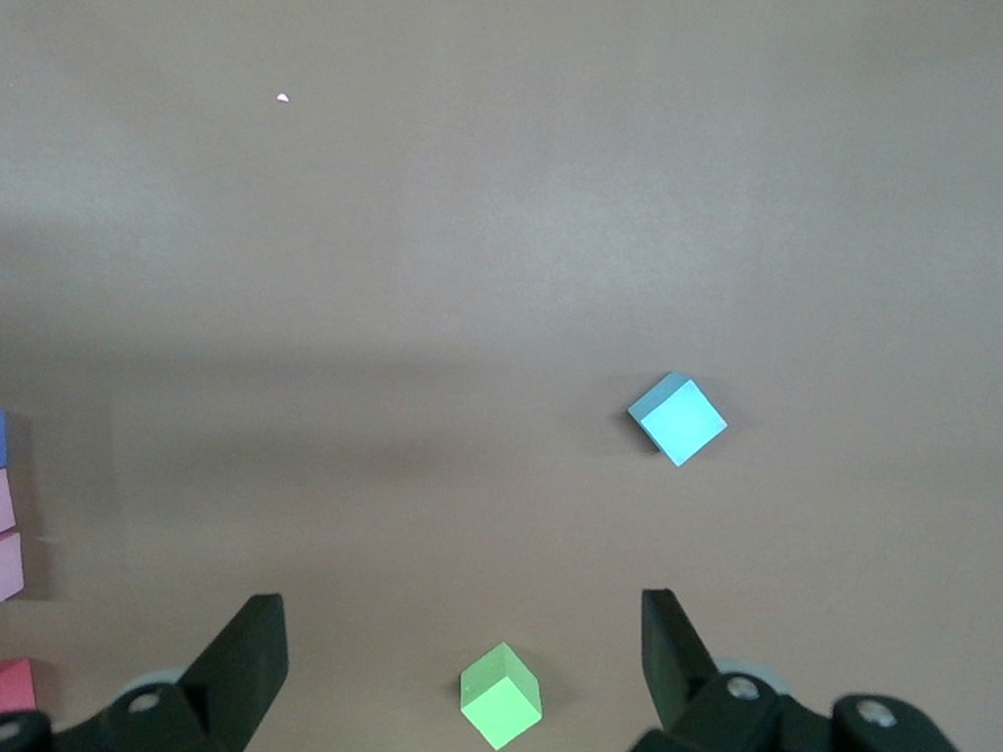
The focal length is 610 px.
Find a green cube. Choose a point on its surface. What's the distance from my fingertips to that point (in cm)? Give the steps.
Where the fingertips would meet: pixel (465, 599), depth ≈ 16.4 cm
Green cube: pixel (502, 694), depth ≈ 59.8 cm
Ahead = object depth - fingertip depth = 59.8 - 16.4 = 43.4 cm
Right of the fingertips ≈ 0.8 cm
Down from the fingertips ≈ 25.4 cm
Straight-line distance = √(ahead² + right² + down²) = √(43.4² + 0.8² + 25.4²) = 50.3 cm
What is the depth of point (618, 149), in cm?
58.1
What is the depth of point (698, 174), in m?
0.59
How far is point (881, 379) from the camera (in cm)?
61.8
